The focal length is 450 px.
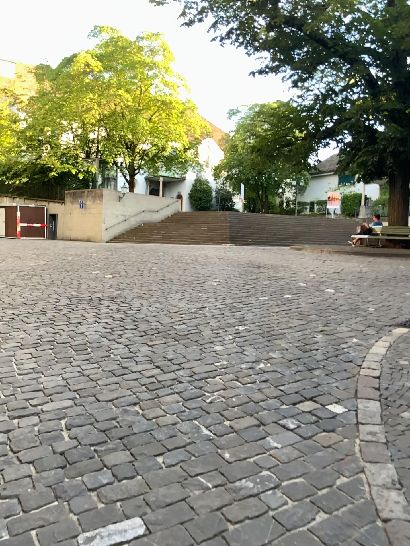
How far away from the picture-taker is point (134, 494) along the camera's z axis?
2.10 meters

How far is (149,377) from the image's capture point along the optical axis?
3.51m

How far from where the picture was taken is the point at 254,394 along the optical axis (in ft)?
10.7

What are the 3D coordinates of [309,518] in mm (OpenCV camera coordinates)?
(465, 1109, 1998)

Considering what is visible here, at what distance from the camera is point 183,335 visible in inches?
183

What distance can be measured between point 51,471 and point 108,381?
115 cm

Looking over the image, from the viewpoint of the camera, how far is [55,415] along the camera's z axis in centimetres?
283

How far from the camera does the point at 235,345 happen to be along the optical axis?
14.3ft

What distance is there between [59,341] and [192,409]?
1850 millimetres

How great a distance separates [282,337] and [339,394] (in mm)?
1397

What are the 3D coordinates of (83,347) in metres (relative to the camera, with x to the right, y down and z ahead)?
(-1.11, 0.74, 4.16)

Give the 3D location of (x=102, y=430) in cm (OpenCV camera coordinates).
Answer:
(-60, 97, 267)

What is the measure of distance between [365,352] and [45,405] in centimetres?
283

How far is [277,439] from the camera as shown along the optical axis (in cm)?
265

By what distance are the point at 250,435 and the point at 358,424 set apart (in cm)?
72

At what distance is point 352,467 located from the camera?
2387 millimetres

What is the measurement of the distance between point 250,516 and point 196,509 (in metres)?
0.24

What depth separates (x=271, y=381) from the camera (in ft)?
11.5
